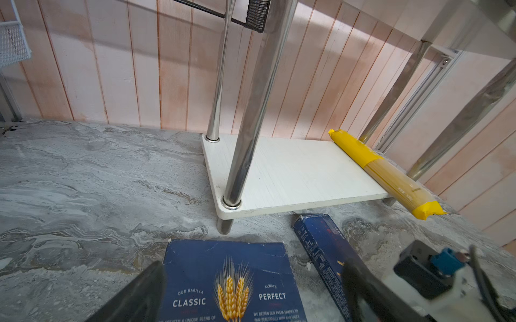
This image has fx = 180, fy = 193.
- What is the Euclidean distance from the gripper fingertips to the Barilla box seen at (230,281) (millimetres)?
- 103 millimetres
